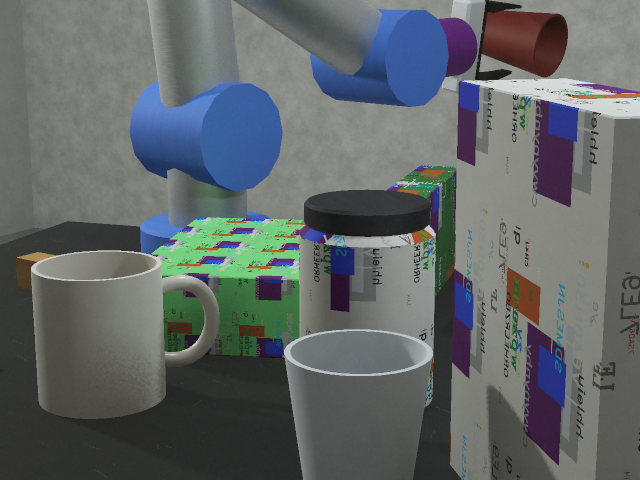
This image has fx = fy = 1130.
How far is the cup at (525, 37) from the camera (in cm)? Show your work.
True size ≈ 6.8 cm
Opposite edges: (521, 68), (529, 12)
Size in the image = √((529 − 521)² + (68 − 12)²) = 57 px
Distance from the camera = focal length × true size / size in the image = 1130 × 6.8 / 57 = 134.8 cm
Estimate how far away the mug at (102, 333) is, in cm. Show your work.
True size ≈ 11.6 cm
Opposite edges: (35, 338), (218, 327)
Size in the image = √((218 − 35)² + (338 − 327)²) = 183 px
Distance from the camera = focal length × true size / size in the image = 1130 × 11.6 / 183 = 71.6 cm
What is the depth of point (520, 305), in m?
0.510
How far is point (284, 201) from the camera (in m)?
3.703
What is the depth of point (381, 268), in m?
0.655
